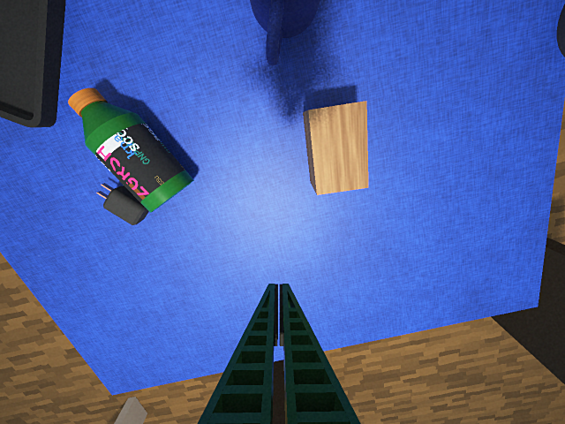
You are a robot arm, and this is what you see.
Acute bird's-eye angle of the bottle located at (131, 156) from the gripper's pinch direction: 54 deg
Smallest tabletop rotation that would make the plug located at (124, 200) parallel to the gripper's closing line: 38 deg
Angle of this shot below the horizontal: 70 deg
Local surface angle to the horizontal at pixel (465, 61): 0 deg
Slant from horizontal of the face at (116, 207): 1 deg
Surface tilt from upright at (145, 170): 67 deg
